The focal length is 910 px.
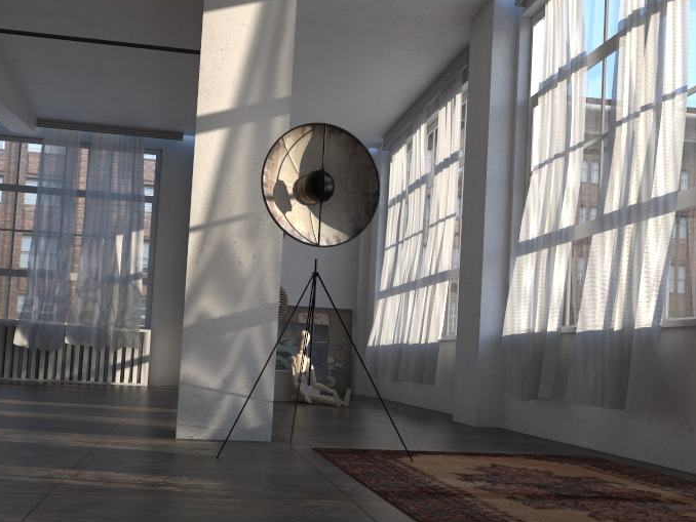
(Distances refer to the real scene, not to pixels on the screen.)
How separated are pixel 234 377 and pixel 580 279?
9.38ft

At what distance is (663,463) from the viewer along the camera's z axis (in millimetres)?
5298

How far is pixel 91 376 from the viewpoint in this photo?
13752mm

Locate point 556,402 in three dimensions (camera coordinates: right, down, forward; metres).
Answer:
(1.61, 1.09, 6.90)

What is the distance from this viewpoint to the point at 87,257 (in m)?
14.0

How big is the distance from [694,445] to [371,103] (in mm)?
8008

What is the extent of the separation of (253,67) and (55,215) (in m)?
9.09

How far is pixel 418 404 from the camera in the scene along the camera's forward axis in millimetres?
11438

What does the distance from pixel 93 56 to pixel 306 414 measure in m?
5.23

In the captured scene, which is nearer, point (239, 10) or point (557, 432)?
point (239, 10)

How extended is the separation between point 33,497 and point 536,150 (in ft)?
19.5

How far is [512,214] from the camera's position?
822 centimetres

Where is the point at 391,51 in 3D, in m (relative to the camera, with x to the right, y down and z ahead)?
(0.48, -2.31, 10.17)

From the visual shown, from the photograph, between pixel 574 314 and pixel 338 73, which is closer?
pixel 574 314

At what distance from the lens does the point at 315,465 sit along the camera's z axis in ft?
14.8

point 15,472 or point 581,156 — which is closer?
point 15,472

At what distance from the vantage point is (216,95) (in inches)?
230

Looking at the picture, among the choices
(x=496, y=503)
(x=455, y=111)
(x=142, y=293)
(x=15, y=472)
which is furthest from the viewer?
(x=142, y=293)

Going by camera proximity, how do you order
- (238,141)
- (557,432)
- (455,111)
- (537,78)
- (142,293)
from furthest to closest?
(142,293) → (455,111) → (537,78) → (557,432) → (238,141)

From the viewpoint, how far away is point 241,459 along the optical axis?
4582 mm

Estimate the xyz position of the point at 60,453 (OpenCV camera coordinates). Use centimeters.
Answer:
(-142, 95, 448)

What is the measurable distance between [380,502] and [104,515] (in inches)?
41.4

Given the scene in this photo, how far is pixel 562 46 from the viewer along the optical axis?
734cm
